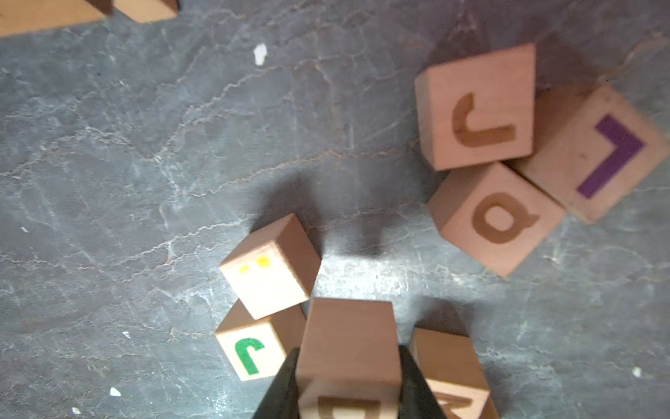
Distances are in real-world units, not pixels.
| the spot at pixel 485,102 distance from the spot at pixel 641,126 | 4 cm |
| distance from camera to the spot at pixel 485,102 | 8 cm |
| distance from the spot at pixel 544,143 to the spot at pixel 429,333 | 10 cm |
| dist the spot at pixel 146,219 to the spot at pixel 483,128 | 16 cm |
